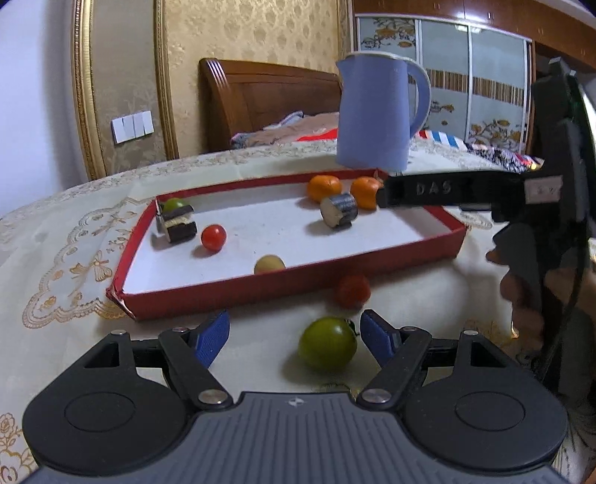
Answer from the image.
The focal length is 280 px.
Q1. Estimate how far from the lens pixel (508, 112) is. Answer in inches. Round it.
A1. roughly 93 in

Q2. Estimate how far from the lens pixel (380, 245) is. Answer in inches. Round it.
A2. roughly 11 in

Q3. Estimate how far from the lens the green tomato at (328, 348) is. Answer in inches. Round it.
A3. roughly 6 in

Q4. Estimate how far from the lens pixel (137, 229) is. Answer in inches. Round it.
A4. roughly 10 in

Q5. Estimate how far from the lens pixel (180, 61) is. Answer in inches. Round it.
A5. roughly 37 in

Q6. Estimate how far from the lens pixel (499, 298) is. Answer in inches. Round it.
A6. roughly 8 in

